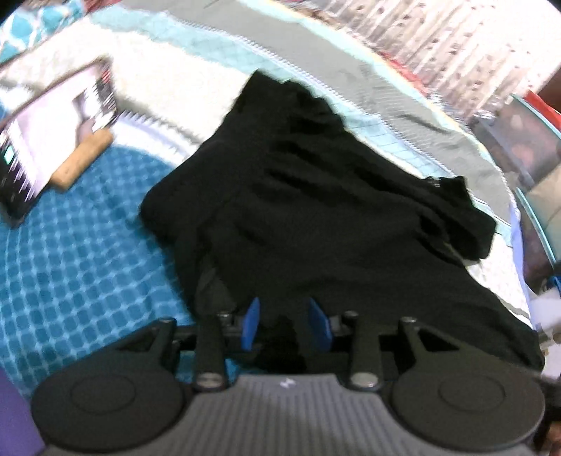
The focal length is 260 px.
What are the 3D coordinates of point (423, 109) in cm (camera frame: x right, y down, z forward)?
(39.8, -38.7, 61.9)

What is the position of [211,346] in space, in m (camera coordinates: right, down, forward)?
(-0.024, 0.033, 0.075)

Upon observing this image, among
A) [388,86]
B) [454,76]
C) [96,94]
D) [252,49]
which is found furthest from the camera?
[454,76]

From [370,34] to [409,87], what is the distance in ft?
2.005

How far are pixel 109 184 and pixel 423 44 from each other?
145.7 centimetres

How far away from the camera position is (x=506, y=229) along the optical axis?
2.156ft

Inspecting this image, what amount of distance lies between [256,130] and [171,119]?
0.092 m

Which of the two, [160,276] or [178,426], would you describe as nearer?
[178,426]

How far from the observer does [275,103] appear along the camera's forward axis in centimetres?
28.4

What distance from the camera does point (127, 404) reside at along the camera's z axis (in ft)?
0.149

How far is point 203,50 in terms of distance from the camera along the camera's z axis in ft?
1.238

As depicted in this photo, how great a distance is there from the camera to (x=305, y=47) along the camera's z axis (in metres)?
0.483

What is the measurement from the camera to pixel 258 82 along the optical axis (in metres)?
0.289

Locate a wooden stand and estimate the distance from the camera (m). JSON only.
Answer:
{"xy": [82, 165], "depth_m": 0.160}

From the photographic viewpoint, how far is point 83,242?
0.469 ft

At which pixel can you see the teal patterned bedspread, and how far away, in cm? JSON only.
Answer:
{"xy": [70, 263], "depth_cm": 13.1}

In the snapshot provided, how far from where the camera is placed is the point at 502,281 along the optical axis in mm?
464

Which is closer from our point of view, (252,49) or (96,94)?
(96,94)

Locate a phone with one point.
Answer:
(53,140)

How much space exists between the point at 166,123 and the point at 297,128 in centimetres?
16.5
